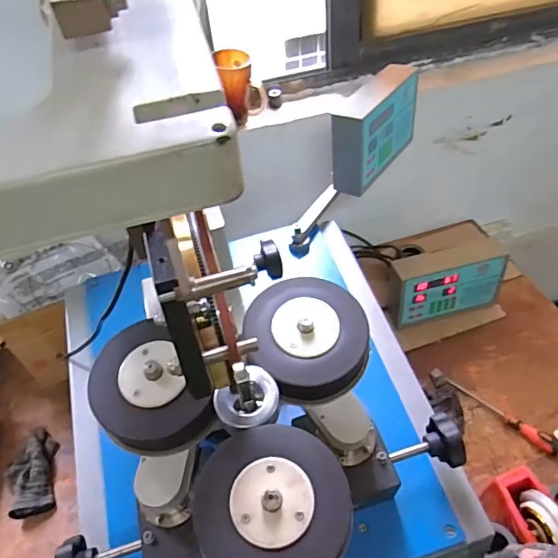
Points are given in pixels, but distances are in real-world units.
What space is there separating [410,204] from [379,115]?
1.199 feet

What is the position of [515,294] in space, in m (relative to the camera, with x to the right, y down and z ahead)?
(0.513, 0.033, 1.068)

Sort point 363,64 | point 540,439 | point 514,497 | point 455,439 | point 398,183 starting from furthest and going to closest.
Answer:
point 398,183 > point 363,64 > point 540,439 > point 514,497 > point 455,439

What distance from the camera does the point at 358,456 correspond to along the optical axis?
59.9 centimetres

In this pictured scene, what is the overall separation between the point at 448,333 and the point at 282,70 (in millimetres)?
635

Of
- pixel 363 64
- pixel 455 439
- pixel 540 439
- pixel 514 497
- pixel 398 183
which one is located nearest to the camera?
pixel 455 439

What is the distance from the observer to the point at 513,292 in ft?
3.516

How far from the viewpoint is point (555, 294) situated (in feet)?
5.373

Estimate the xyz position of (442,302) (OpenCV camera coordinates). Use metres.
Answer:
(0.337, 0.049, 1.012)

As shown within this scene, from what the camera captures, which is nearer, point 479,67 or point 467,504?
point 467,504

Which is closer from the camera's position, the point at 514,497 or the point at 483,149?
the point at 514,497

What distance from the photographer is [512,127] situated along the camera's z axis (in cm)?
110.7

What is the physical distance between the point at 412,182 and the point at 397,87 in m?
0.307

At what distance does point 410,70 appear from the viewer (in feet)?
2.965

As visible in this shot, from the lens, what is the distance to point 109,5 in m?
0.196

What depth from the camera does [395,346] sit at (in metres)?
0.745

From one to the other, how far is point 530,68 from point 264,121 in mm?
589

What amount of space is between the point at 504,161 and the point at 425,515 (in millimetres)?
879

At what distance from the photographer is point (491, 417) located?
2.918 feet

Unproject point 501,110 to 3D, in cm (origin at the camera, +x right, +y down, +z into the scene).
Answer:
(48.4, -36.8, 107.1)

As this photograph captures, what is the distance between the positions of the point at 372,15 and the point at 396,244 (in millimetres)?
487

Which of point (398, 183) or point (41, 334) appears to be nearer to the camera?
point (41, 334)

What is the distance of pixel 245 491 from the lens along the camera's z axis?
0.424m
